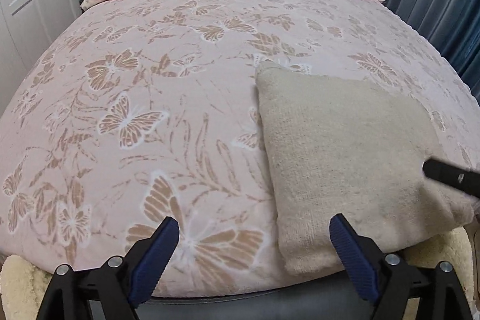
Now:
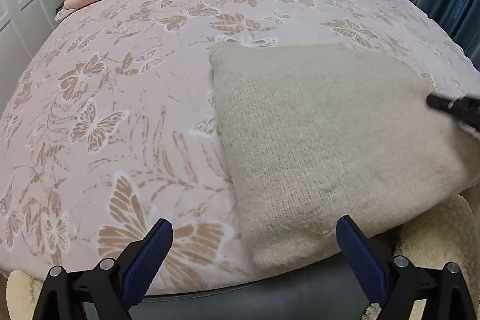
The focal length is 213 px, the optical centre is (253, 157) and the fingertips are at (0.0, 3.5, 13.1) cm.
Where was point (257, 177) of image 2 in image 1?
[299, 198]
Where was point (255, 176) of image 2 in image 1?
[298, 197]
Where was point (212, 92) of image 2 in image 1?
[254, 109]
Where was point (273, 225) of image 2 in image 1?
[310, 241]
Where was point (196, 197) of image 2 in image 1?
[238, 205]
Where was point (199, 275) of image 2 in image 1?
[232, 279]
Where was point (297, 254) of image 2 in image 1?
[323, 264]
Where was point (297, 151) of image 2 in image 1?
[336, 182]
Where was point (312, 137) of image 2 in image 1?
[349, 170]
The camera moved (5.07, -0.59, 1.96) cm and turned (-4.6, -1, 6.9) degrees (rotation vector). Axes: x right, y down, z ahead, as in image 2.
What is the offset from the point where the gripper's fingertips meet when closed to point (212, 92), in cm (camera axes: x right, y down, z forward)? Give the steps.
Same point in image 1: (254, 109)
Lens distortion: small
Without the rotation = (254, 109) rotated by (4.6, 1, -6.9) degrees = (251, 91)
Shift in x = 251 − 212 = 39 px
Pixels from centre = 251 − 253 = -2 px
Depth = (focal length × move right − pixels from centre × move ahead) ÷ shift = (213 × 5.07 − (-2) × 1.96) ÷ 39 = (1079.91 − (-3.92)) ÷ 39 = 1083.83 ÷ 39 = 27.8 cm
Right of the camera ≈ -5.6 cm
Down from the camera ≈ -8.9 cm
From the fingertips = (right, down, depth) − fingertips = (-5.6, -8.9, 27.8) − (0.0, 3.5, 13.1) = (-5.6, -12.4, 14.7) cm
Would closing now pinch that exact spot? no
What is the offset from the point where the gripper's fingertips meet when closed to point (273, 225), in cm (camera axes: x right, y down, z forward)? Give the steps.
Same point in image 1: (310, 241)
Lens distortion: too large to triangulate
Depth by eye ≈ 14.4 cm
Right of the camera = (x − centre x) × depth ÷ focal length = (273 − 253) × 14.4 ÷ 213 = 1.4 cm
Down from the camera = (y − centre y) × depth ÷ focal length = (225 − 157) × 14.4 ÷ 213 = 4.6 cm
From the fingertips = (right, down, depth) − fingertips = (1.4, 4.6, 14.4) − (0.0, 3.5, 13.1) = (1.4, 1.1, 1.3) cm
Would closing now pinch that exact spot? maybe
